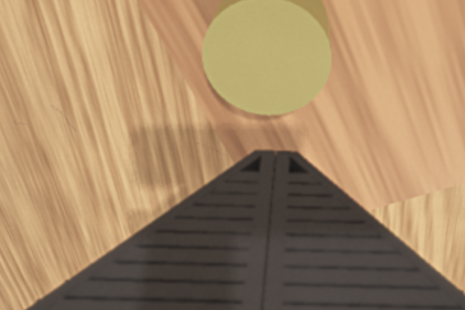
The approach-axis offset between the TCP and the cylinder is 6.6 cm.
The left/right gap between the gripper fingers and the cylinder measures 0.6 cm left.
